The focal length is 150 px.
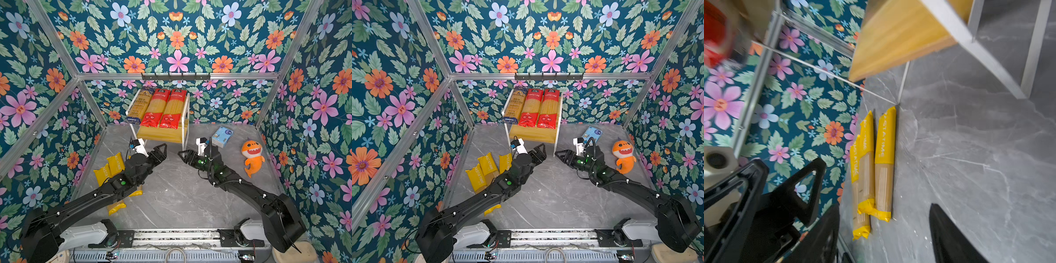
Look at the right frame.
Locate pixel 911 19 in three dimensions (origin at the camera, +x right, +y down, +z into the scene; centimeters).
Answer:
(3.8, -12.7, 17.4)

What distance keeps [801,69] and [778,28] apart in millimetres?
149

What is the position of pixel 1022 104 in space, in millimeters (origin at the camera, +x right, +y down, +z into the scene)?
(194, -35, 196)

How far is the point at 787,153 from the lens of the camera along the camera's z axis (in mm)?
613

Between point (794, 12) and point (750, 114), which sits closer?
point (750, 114)

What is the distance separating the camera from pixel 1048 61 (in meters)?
0.182

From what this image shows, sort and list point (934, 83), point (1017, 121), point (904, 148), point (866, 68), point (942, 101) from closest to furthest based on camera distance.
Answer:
point (1017, 121)
point (866, 68)
point (942, 101)
point (934, 83)
point (904, 148)

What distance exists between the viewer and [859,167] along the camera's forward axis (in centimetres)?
49.1

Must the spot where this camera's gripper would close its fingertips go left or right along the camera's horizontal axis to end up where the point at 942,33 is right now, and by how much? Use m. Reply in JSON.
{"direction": "right", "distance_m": 0.054}

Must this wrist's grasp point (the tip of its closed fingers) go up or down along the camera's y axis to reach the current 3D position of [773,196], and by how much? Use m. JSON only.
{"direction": "down", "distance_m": 0.032}

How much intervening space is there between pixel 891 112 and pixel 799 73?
1.547 feet

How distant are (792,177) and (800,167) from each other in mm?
503

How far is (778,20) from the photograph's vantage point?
0.561 m

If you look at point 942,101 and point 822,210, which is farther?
point 822,210

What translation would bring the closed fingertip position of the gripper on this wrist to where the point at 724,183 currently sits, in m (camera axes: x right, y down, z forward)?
(-0.113, -0.013, 0.015)

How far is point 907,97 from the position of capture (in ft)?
1.337

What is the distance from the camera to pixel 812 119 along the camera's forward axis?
660 millimetres

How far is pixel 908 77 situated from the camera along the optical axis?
422mm

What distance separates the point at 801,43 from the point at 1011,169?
0.786m

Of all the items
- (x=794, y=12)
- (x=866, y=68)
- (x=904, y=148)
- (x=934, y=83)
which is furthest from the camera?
(x=794, y=12)

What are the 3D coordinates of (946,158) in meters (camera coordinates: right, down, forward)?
(0.124, 0.046, 0.273)

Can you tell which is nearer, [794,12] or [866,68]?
[866,68]

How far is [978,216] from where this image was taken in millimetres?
214

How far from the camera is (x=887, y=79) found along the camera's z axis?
52.6cm

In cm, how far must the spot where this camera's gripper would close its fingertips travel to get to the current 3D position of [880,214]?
30.1

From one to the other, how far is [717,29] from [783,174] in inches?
22.70

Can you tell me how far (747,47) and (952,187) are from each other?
1.258ft
